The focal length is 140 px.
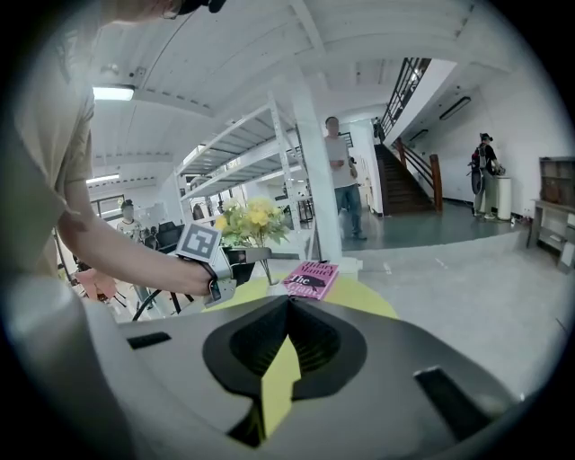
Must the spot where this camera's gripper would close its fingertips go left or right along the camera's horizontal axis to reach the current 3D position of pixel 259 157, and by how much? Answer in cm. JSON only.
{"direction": "left", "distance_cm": 24.2}

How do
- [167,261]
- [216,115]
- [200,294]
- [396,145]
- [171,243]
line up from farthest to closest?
[396,145] > [171,243] > [216,115] > [200,294] > [167,261]

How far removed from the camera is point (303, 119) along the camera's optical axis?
124.4 cm

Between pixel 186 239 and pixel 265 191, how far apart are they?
24.806 ft

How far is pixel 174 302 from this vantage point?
74.7cm

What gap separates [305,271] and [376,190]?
10.525 feet

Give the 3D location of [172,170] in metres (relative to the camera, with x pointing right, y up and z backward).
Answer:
(-3.419, 1.670, -3.113)

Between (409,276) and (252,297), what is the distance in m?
1.332

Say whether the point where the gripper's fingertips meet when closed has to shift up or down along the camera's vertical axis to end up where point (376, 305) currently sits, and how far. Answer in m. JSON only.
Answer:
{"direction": "down", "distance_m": 0.175}

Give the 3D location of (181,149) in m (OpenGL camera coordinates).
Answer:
(-2.511, 1.833, -2.473)

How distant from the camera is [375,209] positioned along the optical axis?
3111 mm

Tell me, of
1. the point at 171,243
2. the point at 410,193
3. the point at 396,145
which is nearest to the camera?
the point at 171,243

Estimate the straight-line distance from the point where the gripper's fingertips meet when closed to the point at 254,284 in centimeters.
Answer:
53.0

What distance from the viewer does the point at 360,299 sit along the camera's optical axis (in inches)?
14.11

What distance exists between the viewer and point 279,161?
1.337 meters

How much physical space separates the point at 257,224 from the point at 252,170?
54.02 inches

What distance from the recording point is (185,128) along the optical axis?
75.51 inches

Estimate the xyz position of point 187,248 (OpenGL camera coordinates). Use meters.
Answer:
(-0.170, -0.037, -0.197)

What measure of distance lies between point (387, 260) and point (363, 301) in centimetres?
126.5

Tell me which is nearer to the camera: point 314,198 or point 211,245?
point 211,245

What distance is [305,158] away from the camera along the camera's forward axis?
1356 millimetres

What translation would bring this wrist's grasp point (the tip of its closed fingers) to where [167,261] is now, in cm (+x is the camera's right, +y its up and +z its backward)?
(-20.2, -0.9, -8.0)

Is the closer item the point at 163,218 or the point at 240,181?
the point at 240,181

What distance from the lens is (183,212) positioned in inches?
77.23

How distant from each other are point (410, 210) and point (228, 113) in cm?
441.4

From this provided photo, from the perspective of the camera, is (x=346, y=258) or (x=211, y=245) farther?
(x=346, y=258)

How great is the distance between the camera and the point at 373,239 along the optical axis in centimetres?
183.4
